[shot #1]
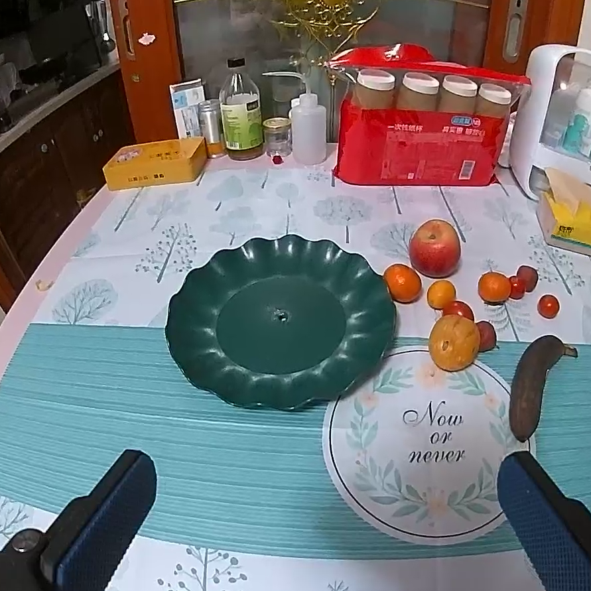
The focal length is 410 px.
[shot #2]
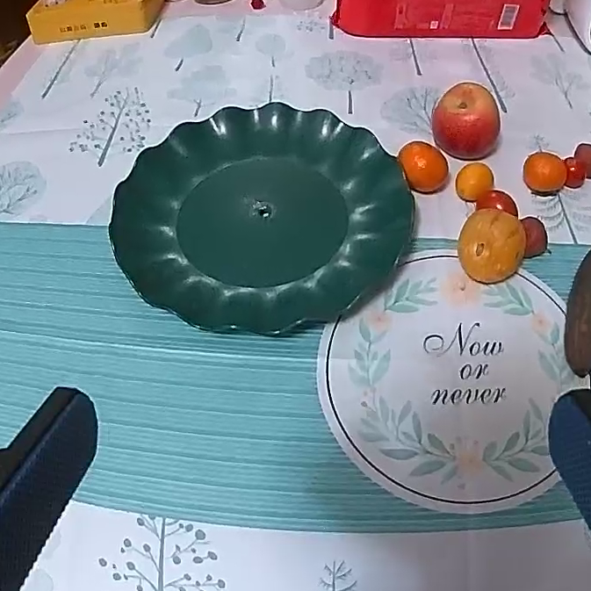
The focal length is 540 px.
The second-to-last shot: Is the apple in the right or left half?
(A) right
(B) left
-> A
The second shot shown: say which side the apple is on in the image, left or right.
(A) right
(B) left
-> A
